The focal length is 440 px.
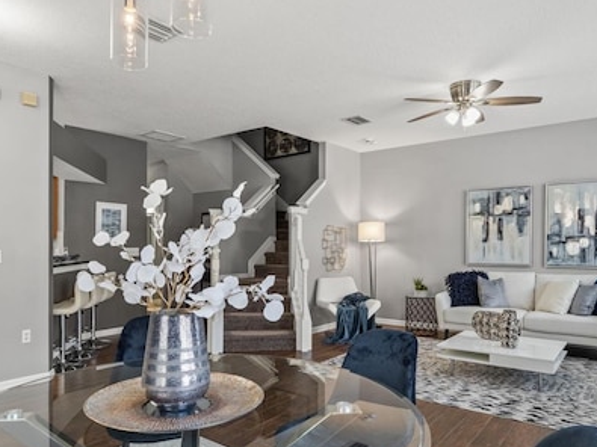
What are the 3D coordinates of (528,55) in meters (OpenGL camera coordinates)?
(1.81, 1.32, -3.70)

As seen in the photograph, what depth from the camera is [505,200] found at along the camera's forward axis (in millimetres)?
6071

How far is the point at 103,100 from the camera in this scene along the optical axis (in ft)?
15.2

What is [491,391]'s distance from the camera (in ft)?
12.0

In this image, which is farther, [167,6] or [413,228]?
[413,228]

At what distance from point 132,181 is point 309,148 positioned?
273cm

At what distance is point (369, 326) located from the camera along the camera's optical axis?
19.0 ft

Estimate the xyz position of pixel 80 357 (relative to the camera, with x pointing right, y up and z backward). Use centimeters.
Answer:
(-232, -143, -454)

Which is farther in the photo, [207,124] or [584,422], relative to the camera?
[207,124]

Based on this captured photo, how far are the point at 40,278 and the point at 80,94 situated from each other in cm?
189

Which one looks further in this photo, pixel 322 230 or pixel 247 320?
pixel 322 230

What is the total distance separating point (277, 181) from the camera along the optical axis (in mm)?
7223

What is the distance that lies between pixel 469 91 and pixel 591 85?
3.89 ft

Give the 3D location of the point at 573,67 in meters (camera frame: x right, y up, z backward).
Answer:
(2.31, 1.30, -3.96)

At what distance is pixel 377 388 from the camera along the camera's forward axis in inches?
70.3

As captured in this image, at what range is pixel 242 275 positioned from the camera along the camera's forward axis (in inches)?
259

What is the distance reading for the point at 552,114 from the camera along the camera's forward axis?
533 cm

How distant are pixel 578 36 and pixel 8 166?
176 inches

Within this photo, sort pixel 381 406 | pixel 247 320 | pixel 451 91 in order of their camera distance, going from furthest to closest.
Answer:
pixel 247 320 > pixel 451 91 > pixel 381 406

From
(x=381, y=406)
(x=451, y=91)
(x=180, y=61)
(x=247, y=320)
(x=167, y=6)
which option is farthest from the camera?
(x=247, y=320)

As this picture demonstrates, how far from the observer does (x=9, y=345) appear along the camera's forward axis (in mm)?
3485

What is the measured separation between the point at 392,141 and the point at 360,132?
0.74 metres

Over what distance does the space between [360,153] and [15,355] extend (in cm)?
554
